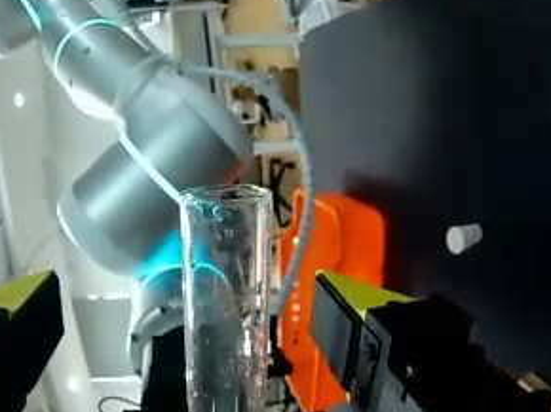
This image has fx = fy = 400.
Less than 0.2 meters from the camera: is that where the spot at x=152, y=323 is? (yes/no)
No
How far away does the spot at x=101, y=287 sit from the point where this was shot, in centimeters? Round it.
The depth is 536 centimeters.
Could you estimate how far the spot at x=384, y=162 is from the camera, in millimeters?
Somewhere near 451 millimeters.
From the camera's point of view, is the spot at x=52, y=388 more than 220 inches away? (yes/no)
No
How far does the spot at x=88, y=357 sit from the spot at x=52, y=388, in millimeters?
That's roughly 1791 millimeters.
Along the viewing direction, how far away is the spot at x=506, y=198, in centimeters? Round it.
It's about 28 centimeters away.
